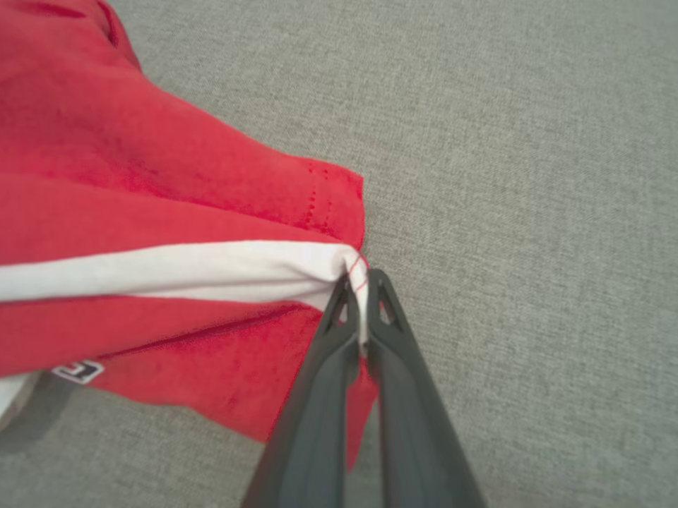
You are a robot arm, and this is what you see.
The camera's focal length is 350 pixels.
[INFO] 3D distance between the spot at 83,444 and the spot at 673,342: 7.2 inches
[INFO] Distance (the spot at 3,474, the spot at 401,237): 5.3 inches
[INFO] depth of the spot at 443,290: 4.4 inches
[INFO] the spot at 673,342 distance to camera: 4.2 inches
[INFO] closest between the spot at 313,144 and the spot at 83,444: the spot at 83,444
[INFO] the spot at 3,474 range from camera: 3.7 inches
